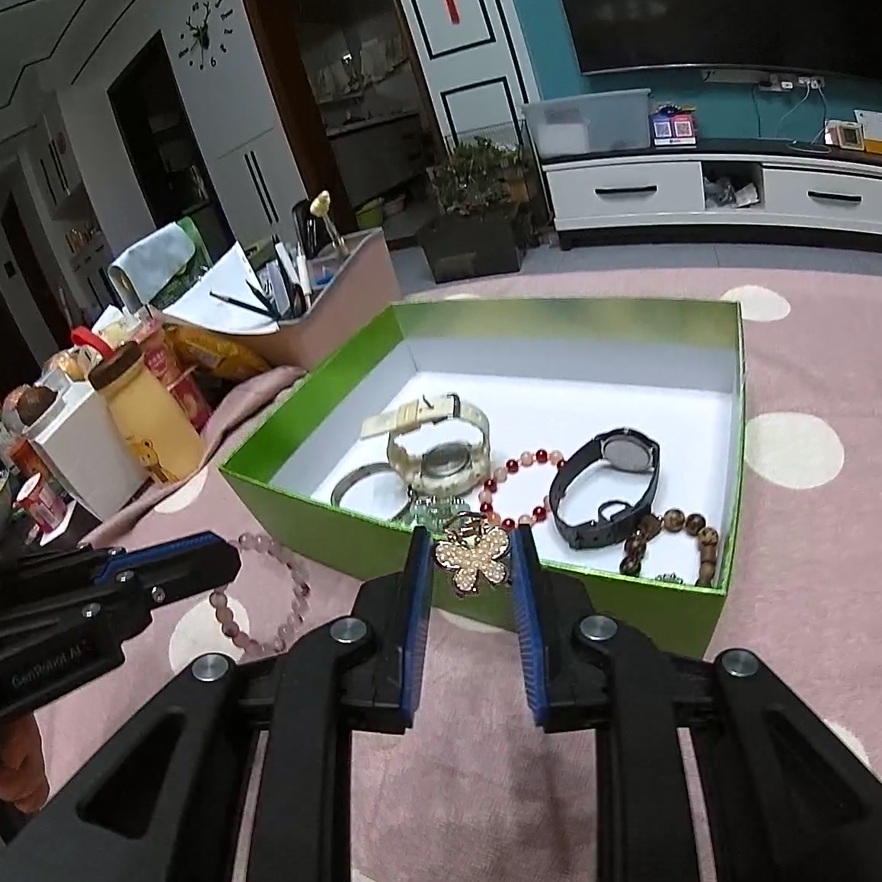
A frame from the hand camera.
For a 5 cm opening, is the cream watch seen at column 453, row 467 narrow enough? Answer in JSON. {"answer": false}
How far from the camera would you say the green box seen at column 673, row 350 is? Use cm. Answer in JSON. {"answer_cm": 29.5}
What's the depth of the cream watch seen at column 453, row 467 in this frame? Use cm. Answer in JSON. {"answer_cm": 28.8}
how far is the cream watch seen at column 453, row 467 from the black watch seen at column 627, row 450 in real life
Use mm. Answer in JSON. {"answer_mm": 105}
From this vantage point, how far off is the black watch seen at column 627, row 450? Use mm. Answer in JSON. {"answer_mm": 256}
